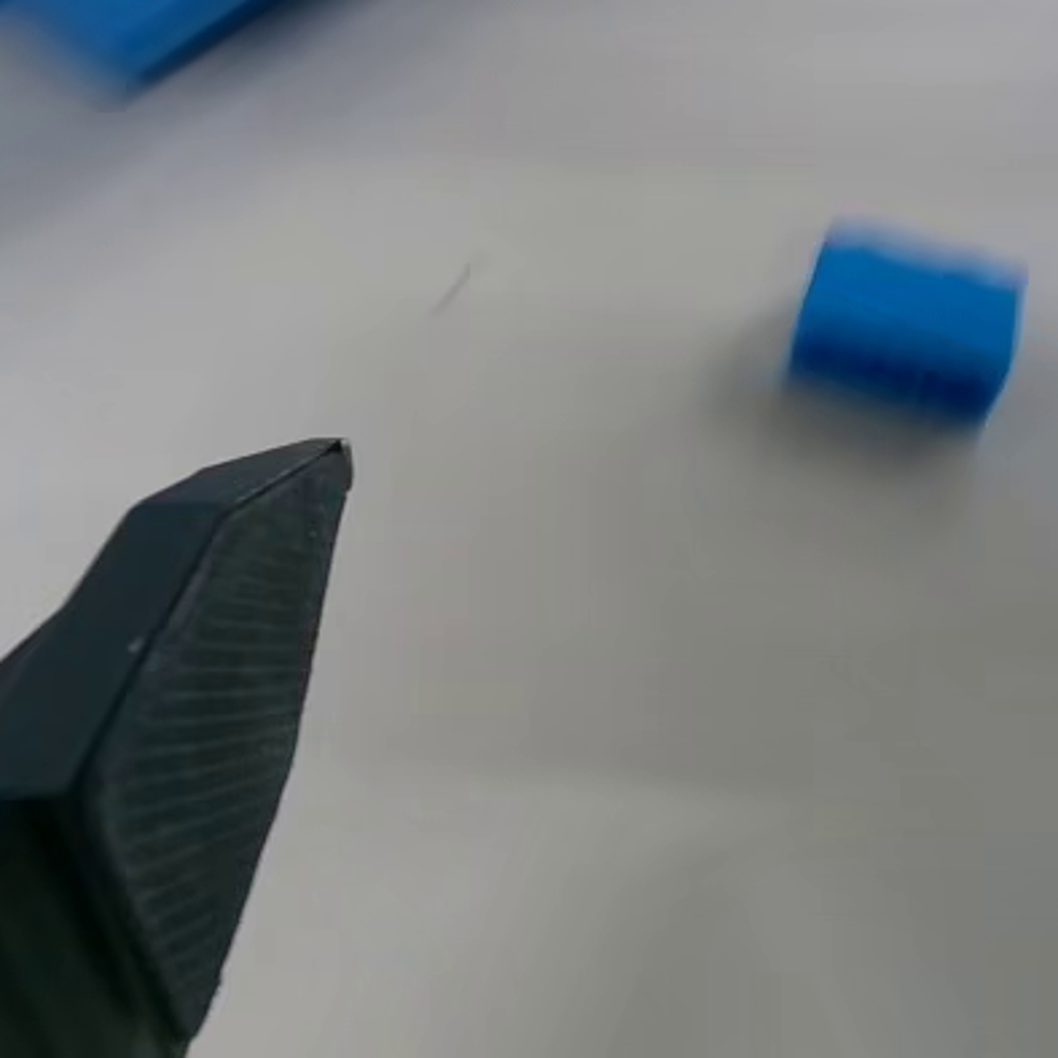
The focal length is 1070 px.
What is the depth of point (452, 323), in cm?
17.0
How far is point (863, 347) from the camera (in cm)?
15.4
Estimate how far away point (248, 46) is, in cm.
21.3
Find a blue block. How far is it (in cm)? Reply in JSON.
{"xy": [906, 326], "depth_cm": 15.2}
